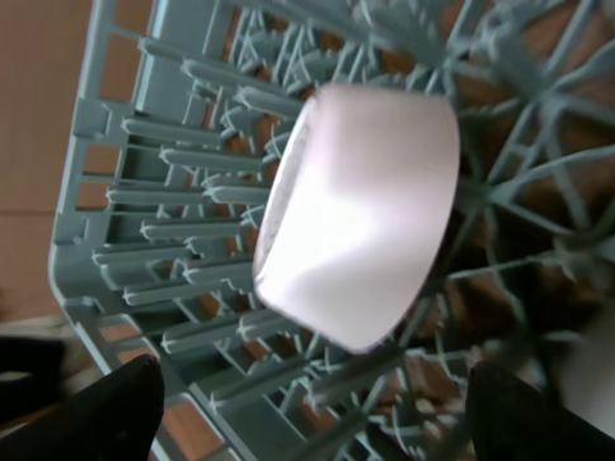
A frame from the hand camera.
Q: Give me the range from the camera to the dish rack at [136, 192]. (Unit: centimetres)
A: The dish rack at [136, 192] sits about 36.8 cm away.
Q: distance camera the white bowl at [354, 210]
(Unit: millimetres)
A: 161 mm or so.
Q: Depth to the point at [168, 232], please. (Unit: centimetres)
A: 37.5 cm from the camera.
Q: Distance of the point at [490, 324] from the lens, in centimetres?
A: Depth: 22.0 cm.
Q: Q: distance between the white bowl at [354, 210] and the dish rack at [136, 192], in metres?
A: About 0.268 m, straight-line.
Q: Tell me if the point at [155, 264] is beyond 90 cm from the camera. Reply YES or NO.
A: NO
